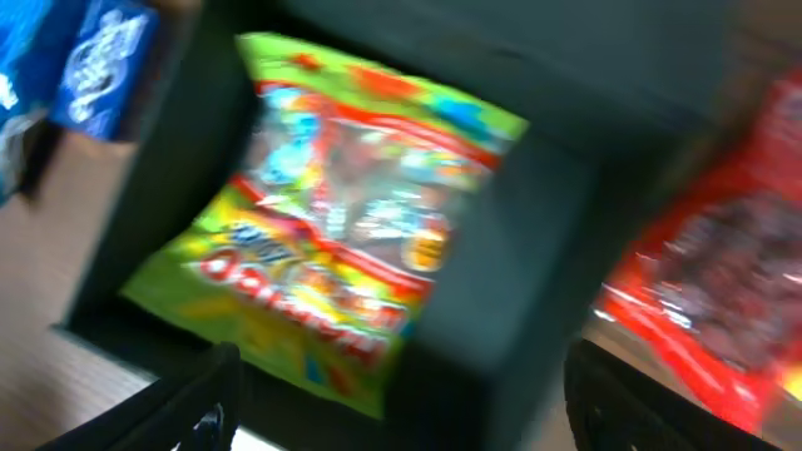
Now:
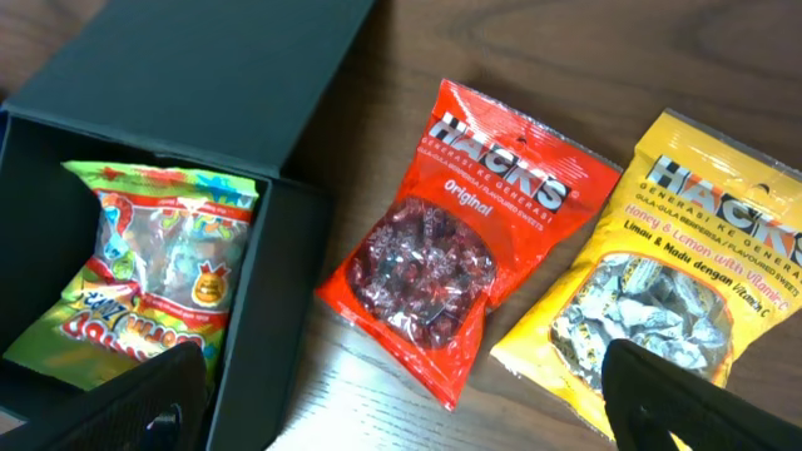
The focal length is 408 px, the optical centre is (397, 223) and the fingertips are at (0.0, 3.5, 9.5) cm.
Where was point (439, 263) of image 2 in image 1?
[770, 277]
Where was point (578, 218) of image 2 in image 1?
out of view
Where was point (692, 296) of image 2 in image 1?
out of view
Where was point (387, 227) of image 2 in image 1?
[700, 218]
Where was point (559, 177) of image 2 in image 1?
out of view
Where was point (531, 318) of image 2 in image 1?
out of view
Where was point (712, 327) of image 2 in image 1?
out of view
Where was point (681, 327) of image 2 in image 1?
out of view
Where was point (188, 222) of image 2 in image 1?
[412, 155]
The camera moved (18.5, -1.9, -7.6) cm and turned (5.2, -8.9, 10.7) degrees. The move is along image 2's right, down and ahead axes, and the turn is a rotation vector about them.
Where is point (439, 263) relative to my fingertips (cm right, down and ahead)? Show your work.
In image 1: (770, 277)
Lens distortion: small
Corrected for the turn = (770, 277) rotated by (-5.2, 8.9, -10.7) degrees = (920, 237)
Parallax in x = 920 − 439 = 481 px
Pixels from centre = 920 − 397 = 523 px
Depth = (focal length × move right − pixels from centre × move ahead) ÷ parallax = (408 × 18.5 − 523 × (-7.6)) ÷ 481 = (7548 − (-3974.8)) ÷ 481 = 11522.8 ÷ 481 = 24.0 cm
Right of the camera = (x − centre x) × depth ÷ focal length = (439 − 397) × 24.0 ÷ 408 = 2.5 cm
Down from the camera = (y − centre y) × depth ÷ focal length = (263 − 223) × 24.0 ÷ 408 = 2.4 cm
Offset = (right, down, depth) − fingertips = (2.5, 2.4, 24.0) − (0.0, 3.5, 9.5) = (2.5, -1.1, 14.5) cm
Between the fingers? no
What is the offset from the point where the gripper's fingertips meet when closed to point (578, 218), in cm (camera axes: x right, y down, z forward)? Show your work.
In image 1: out of view, so can't triangulate
Depth by eye ≈ 22.7 cm
Right of the camera = (x − centre x) × depth ÷ focal length = (578 − 397) × 22.7 ÷ 408 = 10.1 cm
Down from the camera = (y − centre y) × depth ÷ focal length = (218 − 223) × 22.7 ÷ 408 = -0.3 cm
Offset = (right, down, depth) − fingertips = (10.1, -0.3, 22.7) − (0.0, 3.5, 9.5) = (10.1, -3.8, 13.2) cm
Between the fingers? no
